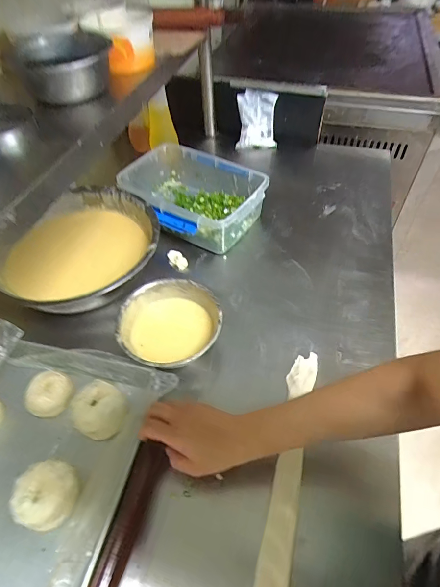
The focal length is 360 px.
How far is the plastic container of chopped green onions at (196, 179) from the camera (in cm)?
81.2
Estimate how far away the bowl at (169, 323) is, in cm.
59.7
